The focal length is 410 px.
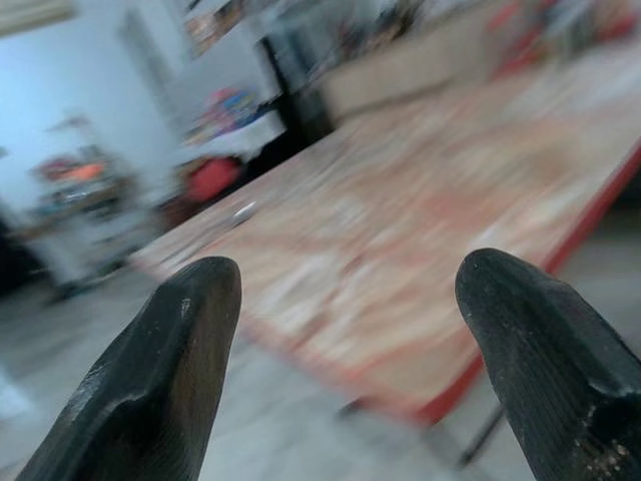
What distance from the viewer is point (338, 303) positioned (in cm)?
37.0

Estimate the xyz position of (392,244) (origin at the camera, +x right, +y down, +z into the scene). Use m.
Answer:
(0.071, 0.002, 0.440)

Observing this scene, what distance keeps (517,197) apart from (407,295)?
18.9 centimetres

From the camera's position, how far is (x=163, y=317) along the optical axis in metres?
0.068

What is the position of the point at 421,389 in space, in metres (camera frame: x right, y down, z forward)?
(0.059, 0.090, 0.251)

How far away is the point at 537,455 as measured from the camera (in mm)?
73

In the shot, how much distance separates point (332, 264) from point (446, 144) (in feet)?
1.335

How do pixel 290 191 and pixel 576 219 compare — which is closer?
pixel 576 219

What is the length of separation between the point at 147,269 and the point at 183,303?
0.664 meters

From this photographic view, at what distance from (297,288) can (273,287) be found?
0.114 feet

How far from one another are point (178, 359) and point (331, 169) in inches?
31.58

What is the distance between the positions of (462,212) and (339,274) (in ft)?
0.506

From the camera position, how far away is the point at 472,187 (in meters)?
0.505

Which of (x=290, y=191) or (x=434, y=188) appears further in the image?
(x=290, y=191)

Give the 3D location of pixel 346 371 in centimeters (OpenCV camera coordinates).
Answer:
(1.4, 9.1, 28.7)

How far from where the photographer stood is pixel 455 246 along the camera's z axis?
39.1cm

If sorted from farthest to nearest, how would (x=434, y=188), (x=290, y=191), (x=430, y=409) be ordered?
(x=290, y=191) → (x=434, y=188) → (x=430, y=409)

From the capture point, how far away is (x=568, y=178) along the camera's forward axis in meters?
0.440

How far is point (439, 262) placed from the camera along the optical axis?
375mm

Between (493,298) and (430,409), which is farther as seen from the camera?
(430,409)

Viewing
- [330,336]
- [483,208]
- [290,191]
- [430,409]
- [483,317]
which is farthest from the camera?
[290,191]

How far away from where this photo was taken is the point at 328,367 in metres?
0.297

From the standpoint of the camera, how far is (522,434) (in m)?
0.077
